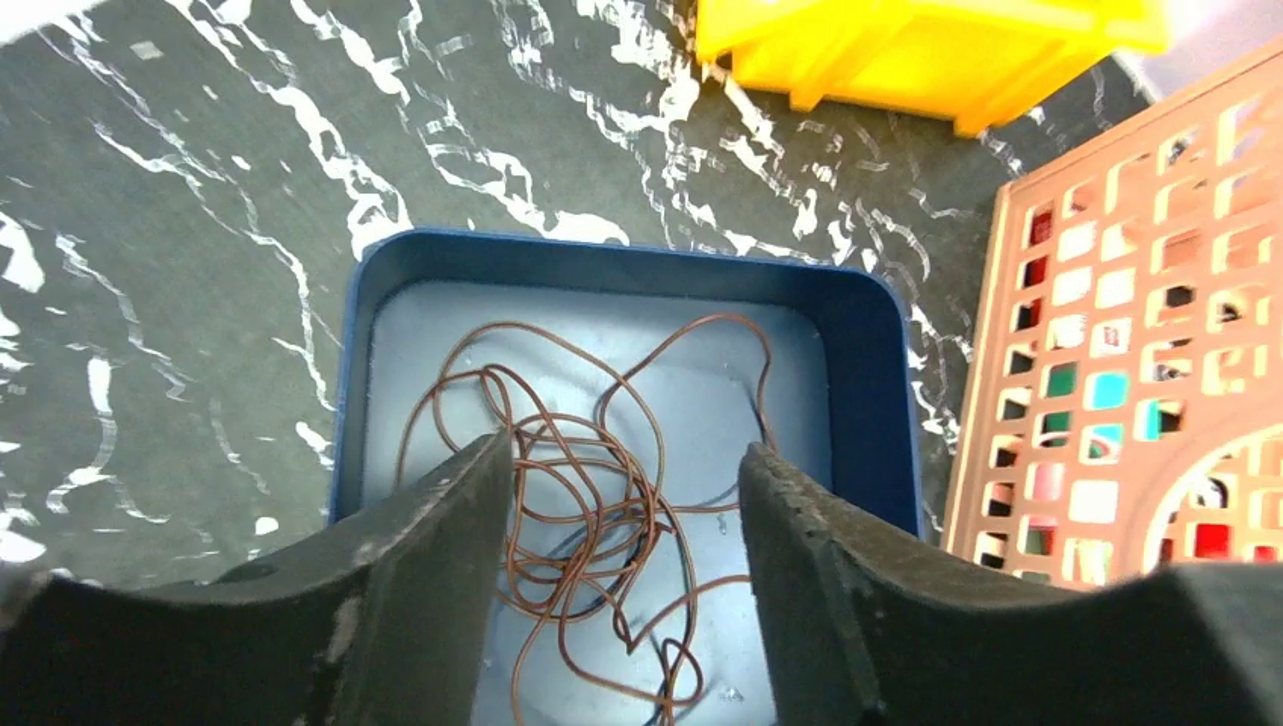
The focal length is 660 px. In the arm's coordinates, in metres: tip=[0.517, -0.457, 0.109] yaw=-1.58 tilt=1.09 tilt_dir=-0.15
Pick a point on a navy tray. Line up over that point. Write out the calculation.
Navy tray: at (442, 283)
Where the gripper would land: (553, 467)
Error right in the image ~ -0.044 m
Error up in the image ~ 0.068 m
Image right, in the arm's axes = (cos(yaw), sin(yaw)) = (cos(-1.58), sin(-1.58)) = (-0.009, -1.000)
Image up, in the arm's axes = (-sin(yaw), cos(yaw)) = (1.000, -0.009)
Move = error right * image right + error up * image up = -0.044 * (-0.009, -1.000) + 0.068 * (1.000, -0.009) = (0.068, 0.043) m
Goal = tip + move = (0.517, -0.457) + (0.068, 0.043) = (0.585, -0.414) m
Distance to move = sqrt(0.068**2 + 0.043**2) = 0.080 m
Already lined up (within 0.02 m)? 0.080 >= 0.02, so no
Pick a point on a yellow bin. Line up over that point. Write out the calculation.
Yellow bin: at (950, 59)
Where the gripper would land: (553, 467)
Error right in the image ~ 0.154 m
Error up in the image ~ 0.168 m
Image right, in the arm's axes = (cos(yaw), sin(yaw)) = (cos(-1.58), sin(-1.58)) = (-0.009, -1.000)
Image up, in the arm's axes = (-sin(yaw), cos(yaw)) = (1.000, -0.009)
Move = error right * image right + error up * image up = 0.154 * (-0.009, -1.000) + 0.168 * (1.000, -0.009) = (0.167, -0.156) m
Goal = tip + move = (0.517, -0.457) + (0.167, -0.156) = (0.684, -0.613) m
Distance to move = sqrt(0.167**2 + (-0.156)**2) = 0.229 m
Already lined up (within 0.02 m)? 0.229 >= 0.02, so no
